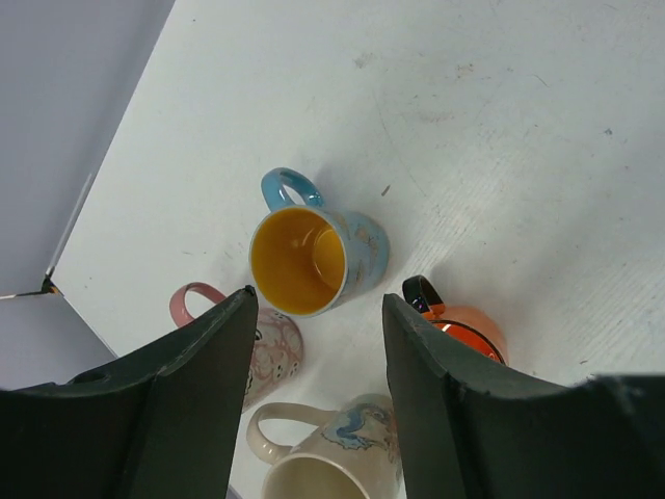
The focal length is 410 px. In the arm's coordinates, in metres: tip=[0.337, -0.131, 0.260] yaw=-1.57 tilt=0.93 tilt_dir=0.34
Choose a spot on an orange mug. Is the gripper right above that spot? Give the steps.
Orange mug: at (468, 327)
Where the gripper would land: (438, 267)
Offset right in the image ≈ 0.035 m
Offset up in the image ≈ -0.039 m
Image right, in the arm's axes = (cos(yaw), sin(yaw)) = (cos(-1.57), sin(-1.57)) = (0.001, -1.000)
Image up, in the arm's axes = (-sin(yaw), cos(yaw)) = (1.000, 0.001)
Move = offset right × image right + offset up × image up = 0.035 × (0.001, -1.000) + (-0.039) × (1.000, 0.001) = (-0.039, -0.035) m
New position = tip + move = (0.337, -0.131) + (-0.039, -0.035) = (0.298, -0.166) m
Distance to move = √((-0.039)² + (-0.035)²) = 0.052 m
Lined up (within 0.02 m)? 0.052 ≥ 0.02, so no
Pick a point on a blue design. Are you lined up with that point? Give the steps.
Blue design: at (356, 424)
Where the gripper would land: (438, 267)
Offset right in the image ≈ -0.050 m
Offset up in the image ≈ -0.127 m
Image right, in the arm's axes = (cos(yaw), sin(yaw)) = (cos(-1.57), sin(-1.57)) = (0.001, -1.000)
Image up, in the arm's axes = (-sin(yaw), cos(yaw)) = (1.000, 0.001)
Move = offset right × image right + offset up × image up = -0.050 × (0.001, -1.000) + (-0.127) × (1.000, 0.001) = (-0.127, 0.050) m
New position = tip + move = (0.337, -0.131) + (-0.127, 0.050) = (0.210, -0.081) m
Distance to move = √((-0.127)² + 0.050²) = 0.136 m
Lined up (within 0.02 m)? 0.136 ≥ 0.02, so no
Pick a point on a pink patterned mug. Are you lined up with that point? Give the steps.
Pink patterned mug: at (265, 348)
Where the gripper would land: (438, 267)
Offset right in the image ≈ -0.142 m
Offset up in the image ≈ -0.076 m
Image right, in the arm's axes = (cos(yaw), sin(yaw)) = (cos(-1.57), sin(-1.57)) = (0.001, -1.000)
Image up, in the arm's axes = (-sin(yaw), cos(yaw)) = (1.000, 0.001)
Move = offset right × image right + offset up × image up = -0.142 × (0.001, -1.000) + (-0.076) × (1.000, 0.001) = (-0.076, 0.142) m
New position = tip + move = (0.337, -0.131) + (-0.076, 0.142) = (0.261, 0.011) m
Distance to move = √((-0.076)² + 0.142²) = 0.161 m
Lined up (within 0.02 m)? 0.161 ≥ 0.02, so no
